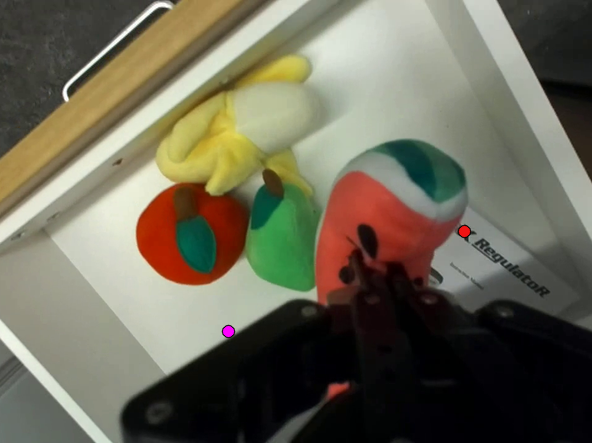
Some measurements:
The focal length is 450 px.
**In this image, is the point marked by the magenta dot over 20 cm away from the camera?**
yep

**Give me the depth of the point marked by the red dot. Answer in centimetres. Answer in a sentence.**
The photo places the point marked by the red dot at a depth of 35 cm.

